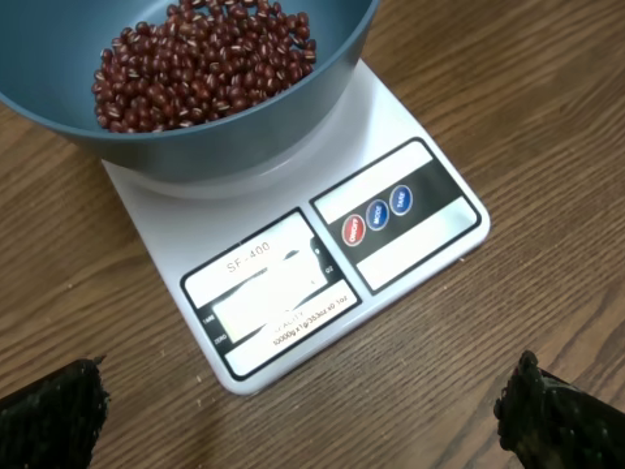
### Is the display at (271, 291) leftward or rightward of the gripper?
Left!

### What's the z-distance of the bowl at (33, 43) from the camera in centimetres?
That's 18.9 cm.

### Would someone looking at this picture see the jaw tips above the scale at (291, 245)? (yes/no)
No.

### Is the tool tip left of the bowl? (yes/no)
No

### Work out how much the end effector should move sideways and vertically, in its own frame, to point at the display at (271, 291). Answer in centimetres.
Move the gripper 1.8 cm left and 3.8 cm down.

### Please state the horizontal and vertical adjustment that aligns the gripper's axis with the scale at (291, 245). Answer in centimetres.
The sideways and vertical offset from the gripper's axis to the scale at (291, 245) is 0.9 cm left and 2.2 cm down.

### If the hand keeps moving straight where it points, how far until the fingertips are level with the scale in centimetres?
Around 11.1 cm to go.

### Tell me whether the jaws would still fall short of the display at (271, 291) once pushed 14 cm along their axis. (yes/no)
No

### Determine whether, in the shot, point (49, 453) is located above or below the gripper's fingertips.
Point (49, 453) appears below the gripper's fingertips in the shot.

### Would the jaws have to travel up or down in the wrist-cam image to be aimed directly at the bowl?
Up, in the image.

